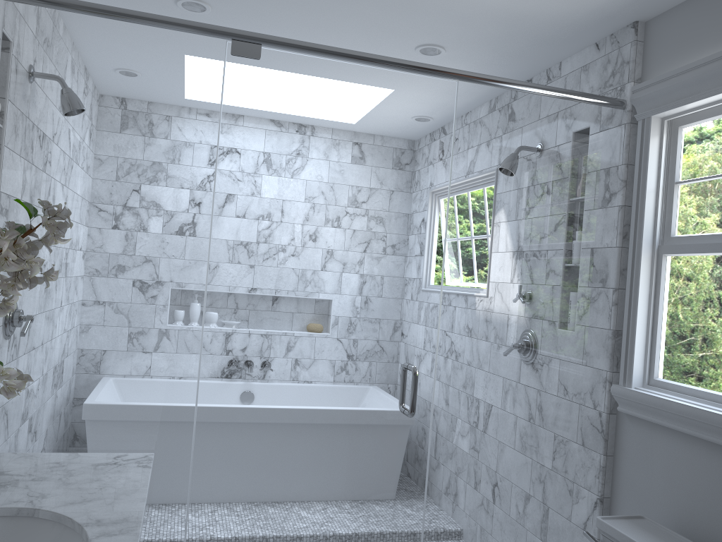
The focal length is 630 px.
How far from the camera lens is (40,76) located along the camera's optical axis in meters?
5.48

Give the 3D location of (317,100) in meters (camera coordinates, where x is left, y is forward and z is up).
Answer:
(0.50, 7.19, 1.96)

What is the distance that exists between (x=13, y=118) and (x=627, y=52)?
478 centimetres

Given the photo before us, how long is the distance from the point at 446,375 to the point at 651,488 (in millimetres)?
3482

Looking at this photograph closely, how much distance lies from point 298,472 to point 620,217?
11.3 feet

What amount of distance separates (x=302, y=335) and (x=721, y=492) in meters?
4.54

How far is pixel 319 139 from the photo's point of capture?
7.19 m

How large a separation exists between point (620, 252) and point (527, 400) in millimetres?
2903

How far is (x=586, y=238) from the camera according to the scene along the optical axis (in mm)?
5694

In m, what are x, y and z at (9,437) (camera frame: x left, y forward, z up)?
(2.44, 4.33, -1.15)

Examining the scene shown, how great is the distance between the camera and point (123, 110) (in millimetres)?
6866

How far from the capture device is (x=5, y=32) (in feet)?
17.4

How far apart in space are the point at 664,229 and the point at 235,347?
4.39m

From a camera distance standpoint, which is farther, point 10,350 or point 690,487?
point 10,350

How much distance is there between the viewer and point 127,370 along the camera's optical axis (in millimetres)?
5780

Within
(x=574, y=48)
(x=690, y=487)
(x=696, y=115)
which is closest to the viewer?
(x=690, y=487)

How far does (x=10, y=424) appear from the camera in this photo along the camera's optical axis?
437 centimetres

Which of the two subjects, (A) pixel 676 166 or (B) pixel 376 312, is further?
(B) pixel 376 312

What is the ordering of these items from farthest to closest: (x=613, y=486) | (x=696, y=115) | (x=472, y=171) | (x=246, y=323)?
(x=472, y=171), (x=246, y=323), (x=613, y=486), (x=696, y=115)

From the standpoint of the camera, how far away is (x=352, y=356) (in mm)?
6218

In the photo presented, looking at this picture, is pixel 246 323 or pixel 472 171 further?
pixel 472 171

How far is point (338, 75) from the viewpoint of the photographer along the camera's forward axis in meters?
6.52

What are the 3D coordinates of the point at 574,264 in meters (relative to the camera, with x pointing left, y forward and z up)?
(-1.91, 5.60, 0.06)
